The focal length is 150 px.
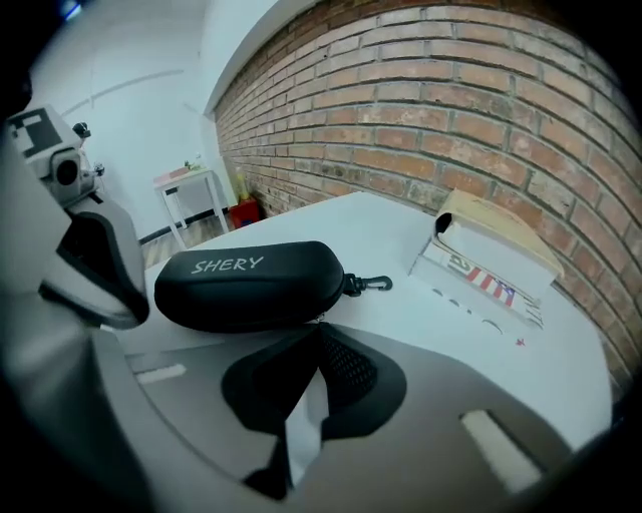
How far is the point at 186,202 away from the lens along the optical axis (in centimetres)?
171.1

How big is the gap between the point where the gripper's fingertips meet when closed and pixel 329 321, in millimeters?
23

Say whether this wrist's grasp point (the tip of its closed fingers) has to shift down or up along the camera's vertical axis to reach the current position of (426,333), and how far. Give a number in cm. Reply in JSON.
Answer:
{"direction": "down", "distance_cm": 2.1}

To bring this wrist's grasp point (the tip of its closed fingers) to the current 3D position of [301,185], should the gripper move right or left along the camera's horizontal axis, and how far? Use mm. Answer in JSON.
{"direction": "left", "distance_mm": 78}

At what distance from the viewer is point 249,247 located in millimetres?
119

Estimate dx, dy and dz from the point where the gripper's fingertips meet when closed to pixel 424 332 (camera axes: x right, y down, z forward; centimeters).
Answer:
(9.9, 2.0, 0.2)

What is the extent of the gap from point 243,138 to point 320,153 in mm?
860

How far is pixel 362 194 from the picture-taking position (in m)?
0.402

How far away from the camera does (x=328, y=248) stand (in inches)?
5.26

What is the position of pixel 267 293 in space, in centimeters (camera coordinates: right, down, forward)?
(-3.8, 3.1, 10.2)

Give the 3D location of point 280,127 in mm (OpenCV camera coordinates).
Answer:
(-186, -566, 578)

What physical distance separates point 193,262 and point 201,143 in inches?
93.10

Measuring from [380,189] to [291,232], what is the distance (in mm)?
299

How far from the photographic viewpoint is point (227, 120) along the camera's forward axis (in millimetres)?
1040

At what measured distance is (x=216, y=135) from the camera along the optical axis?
1.451 meters

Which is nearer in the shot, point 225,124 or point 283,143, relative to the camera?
point 283,143

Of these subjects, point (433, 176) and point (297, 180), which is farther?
point (297, 180)

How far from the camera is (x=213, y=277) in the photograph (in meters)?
0.098

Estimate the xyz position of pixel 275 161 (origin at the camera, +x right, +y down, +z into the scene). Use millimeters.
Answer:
(-239, -467, 721)

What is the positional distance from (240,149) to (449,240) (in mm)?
1437

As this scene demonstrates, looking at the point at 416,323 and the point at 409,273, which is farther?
the point at 409,273

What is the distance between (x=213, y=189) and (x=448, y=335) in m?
1.722

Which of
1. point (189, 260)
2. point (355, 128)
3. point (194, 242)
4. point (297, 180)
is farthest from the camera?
point (194, 242)

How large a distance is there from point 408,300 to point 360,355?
10.1 cm

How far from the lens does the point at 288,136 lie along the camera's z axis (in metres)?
0.569

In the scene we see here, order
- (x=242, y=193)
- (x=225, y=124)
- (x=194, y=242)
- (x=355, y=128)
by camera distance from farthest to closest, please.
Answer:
(x=194, y=242)
(x=225, y=124)
(x=242, y=193)
(x=355, y=128)

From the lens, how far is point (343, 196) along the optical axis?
14.88 inches
